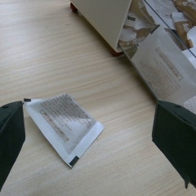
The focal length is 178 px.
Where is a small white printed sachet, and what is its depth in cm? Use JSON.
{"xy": [67, 123], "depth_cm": 15.6}
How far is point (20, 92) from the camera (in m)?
0.186
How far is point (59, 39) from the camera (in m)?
0.247
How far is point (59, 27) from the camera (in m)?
0.266
